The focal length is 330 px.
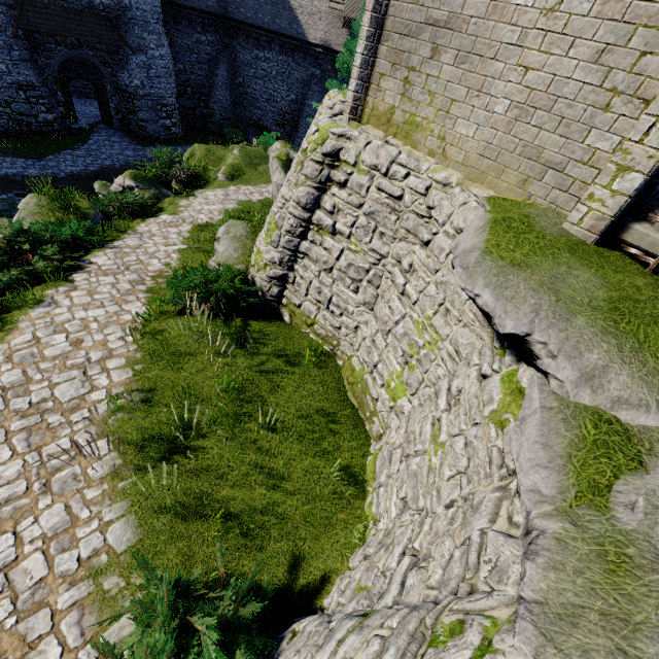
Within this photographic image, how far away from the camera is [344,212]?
6828 mm

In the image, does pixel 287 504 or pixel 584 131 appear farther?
pixel 287 504

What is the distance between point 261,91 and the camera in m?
28.3

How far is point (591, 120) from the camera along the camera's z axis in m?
4.14

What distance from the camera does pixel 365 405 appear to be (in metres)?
6.72

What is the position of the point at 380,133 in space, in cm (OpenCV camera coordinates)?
(97, -374, 629)

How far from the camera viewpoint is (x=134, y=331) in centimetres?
674

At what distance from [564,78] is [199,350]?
24.3 feet

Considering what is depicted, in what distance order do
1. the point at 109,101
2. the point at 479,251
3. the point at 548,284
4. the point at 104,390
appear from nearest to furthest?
the point at 548,284, the point at 479,251, the point at 104,390, the point at 109,101

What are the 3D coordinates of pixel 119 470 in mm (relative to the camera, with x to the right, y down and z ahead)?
(-3224, 2163, 5070)

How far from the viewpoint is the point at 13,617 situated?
3812 millimetres

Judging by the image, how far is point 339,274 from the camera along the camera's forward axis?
23.7ft

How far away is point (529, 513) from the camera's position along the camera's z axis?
2375mm

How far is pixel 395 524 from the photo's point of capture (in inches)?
167

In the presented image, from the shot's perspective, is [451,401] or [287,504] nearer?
[451,401]

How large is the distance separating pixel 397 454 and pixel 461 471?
5.39ft

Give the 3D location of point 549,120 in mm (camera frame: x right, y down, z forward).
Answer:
(2966, -2813, 4445)

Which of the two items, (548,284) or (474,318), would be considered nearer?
(548,284)

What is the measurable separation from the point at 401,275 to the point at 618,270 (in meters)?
3.11

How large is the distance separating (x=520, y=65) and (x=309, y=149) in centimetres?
377

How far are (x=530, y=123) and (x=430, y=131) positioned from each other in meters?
1.59

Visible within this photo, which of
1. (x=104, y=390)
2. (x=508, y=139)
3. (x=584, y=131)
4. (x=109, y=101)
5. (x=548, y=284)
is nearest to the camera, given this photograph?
(x=548, y=284)

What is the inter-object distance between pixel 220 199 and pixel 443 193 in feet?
38.3
